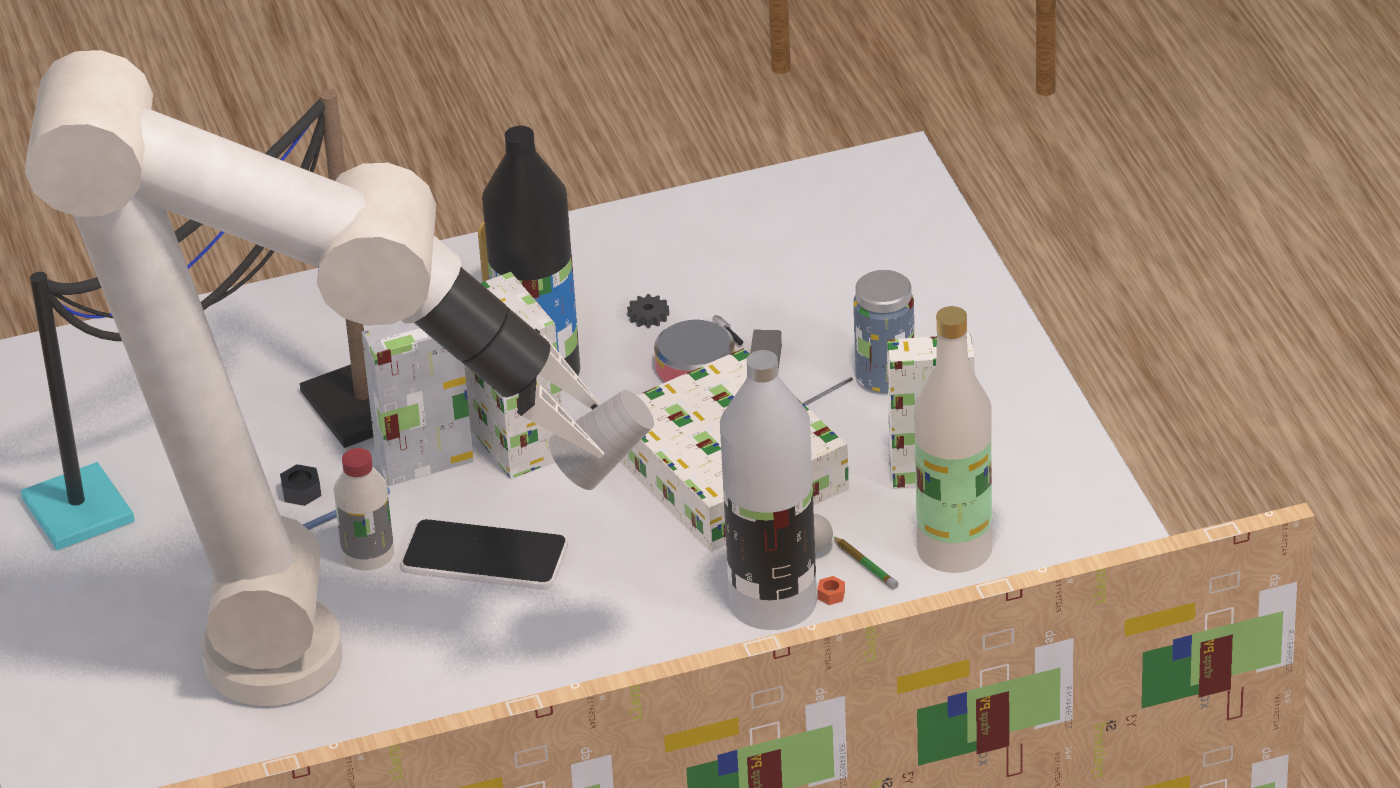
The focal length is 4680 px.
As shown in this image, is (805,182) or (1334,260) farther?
(1334,260)

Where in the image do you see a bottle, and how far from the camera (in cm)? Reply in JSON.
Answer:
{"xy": [363, 513], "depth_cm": 470.4}

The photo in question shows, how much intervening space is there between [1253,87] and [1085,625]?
238.7 cm

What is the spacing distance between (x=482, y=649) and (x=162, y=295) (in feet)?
1.832

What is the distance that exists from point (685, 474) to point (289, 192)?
0.655 m

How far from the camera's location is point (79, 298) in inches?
249.22

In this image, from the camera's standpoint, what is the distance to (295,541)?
15.048 feet

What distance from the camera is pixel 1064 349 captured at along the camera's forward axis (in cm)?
615.3

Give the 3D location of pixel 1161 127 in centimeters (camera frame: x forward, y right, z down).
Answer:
(652.1, 64.3, -37.1)

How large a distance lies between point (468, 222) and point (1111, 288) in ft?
2.918

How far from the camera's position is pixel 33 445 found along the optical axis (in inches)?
194.05

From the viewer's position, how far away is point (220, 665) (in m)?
4.600

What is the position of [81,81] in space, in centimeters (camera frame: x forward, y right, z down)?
(421.4, -55.7, -28.1)

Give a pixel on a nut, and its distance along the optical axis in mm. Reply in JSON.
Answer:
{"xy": [300, 484], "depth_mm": 4860}

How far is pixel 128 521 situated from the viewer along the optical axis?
4.820 metres

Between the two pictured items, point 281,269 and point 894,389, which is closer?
point 894,389

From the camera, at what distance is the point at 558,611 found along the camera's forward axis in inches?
184.71

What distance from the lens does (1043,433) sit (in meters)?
4.871

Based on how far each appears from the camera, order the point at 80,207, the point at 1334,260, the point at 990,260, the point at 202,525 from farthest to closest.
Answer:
the point at 1334,260 > the point at 990,260 > the point at 202,525 > the point at 80,207
